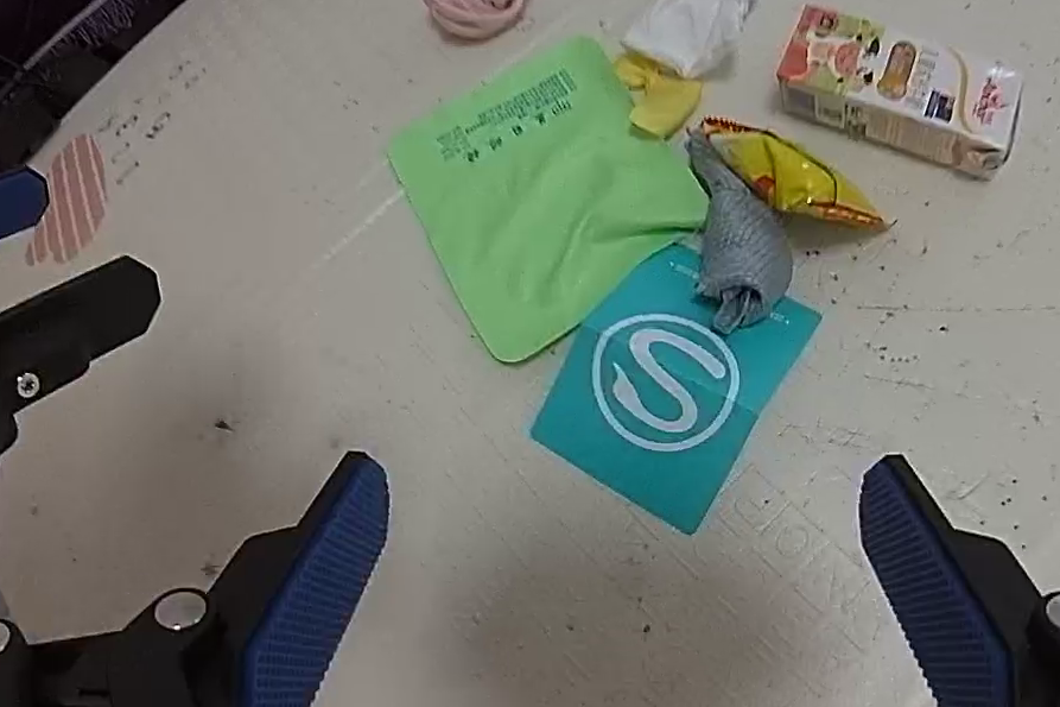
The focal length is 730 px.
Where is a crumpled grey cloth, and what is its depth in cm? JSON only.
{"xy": [743, 254], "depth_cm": 31.1}
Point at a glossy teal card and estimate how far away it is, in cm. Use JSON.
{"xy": [684, 391], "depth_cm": 30.4}
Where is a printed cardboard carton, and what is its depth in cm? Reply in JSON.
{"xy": [903, 94], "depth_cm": 33.0}
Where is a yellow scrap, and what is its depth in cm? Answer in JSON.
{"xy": [660, 94], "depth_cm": 39.2}
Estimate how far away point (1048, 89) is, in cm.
35.3
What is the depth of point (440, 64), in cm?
44.3
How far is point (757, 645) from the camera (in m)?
0.270
